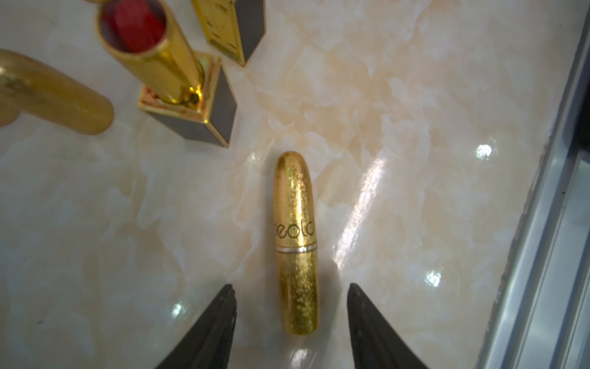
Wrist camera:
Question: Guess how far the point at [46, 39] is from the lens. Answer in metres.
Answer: ~0.098 metres

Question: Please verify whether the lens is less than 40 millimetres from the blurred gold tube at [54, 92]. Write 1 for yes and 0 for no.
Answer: 0

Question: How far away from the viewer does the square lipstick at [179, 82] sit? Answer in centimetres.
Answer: ~6.1 centimetres

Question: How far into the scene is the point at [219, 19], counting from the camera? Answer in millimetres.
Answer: ~88 millimetres

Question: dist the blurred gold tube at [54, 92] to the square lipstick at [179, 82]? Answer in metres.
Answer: ~0.057 metres

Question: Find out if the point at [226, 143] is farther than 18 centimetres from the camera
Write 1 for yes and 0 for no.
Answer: 0

